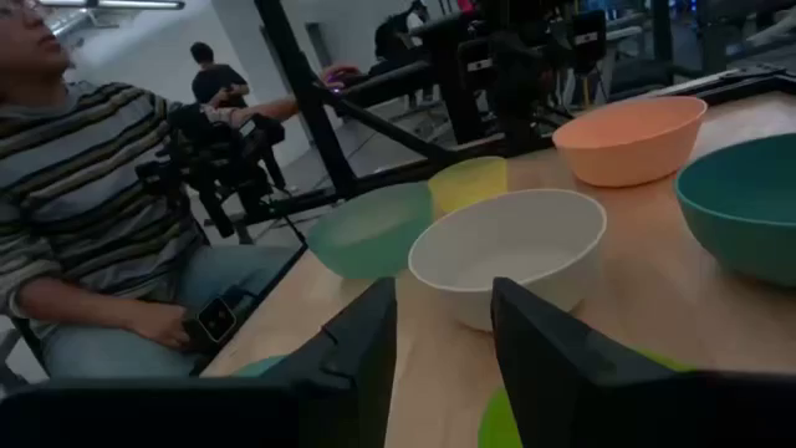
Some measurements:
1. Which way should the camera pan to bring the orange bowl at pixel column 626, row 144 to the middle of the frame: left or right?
right
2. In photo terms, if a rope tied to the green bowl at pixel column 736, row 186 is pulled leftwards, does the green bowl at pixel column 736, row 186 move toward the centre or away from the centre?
toward the centre
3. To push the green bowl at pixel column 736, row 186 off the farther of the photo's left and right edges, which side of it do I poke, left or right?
right
